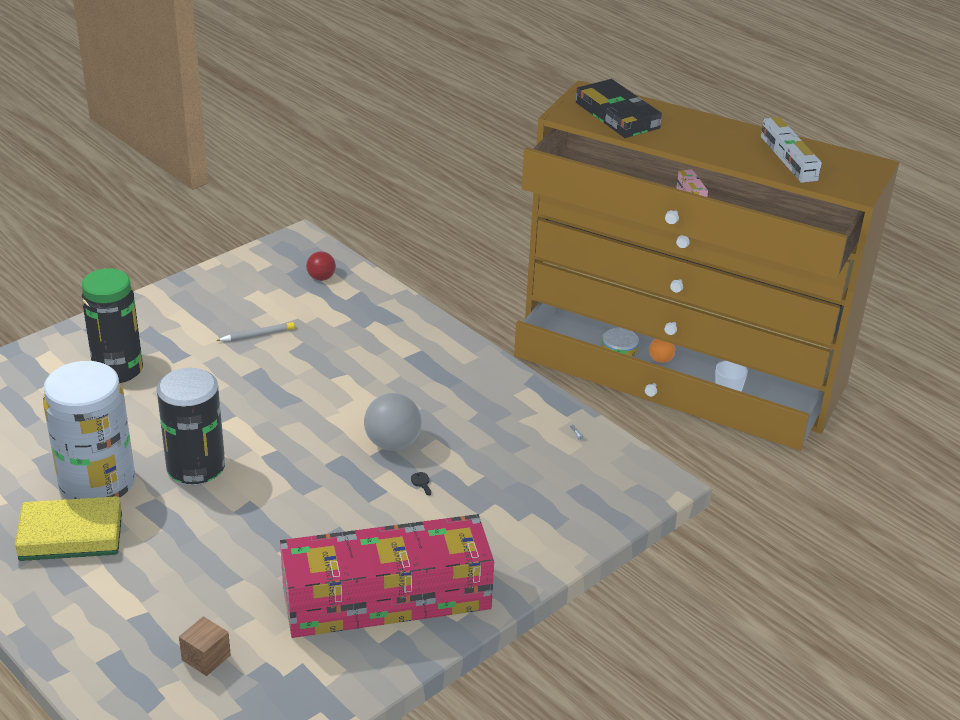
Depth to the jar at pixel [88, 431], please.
~1.55 m

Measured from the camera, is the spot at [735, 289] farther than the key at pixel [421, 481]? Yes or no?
yes

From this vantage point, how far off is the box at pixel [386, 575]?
~1.45 m

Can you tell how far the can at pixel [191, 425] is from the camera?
~1.60 m

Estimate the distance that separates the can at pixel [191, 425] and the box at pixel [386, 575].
~0.30 m

